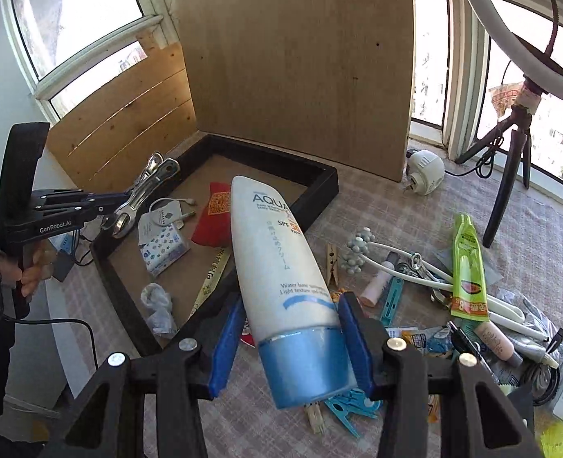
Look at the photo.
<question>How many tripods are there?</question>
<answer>Just one</answer>
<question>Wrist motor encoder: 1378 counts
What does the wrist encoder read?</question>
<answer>1378 counts</answer>
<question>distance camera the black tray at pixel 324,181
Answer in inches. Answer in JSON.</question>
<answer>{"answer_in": 13.0}</answer>
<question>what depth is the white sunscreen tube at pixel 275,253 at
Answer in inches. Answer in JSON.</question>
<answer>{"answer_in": 4.4}</answer>
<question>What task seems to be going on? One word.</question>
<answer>Sorting</answer>
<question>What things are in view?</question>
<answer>A sunscreen bottle, a black-rimmed tray, a red packet, a green tube, clothespins, cables, a small tripod and another gripper are in view.</answer>
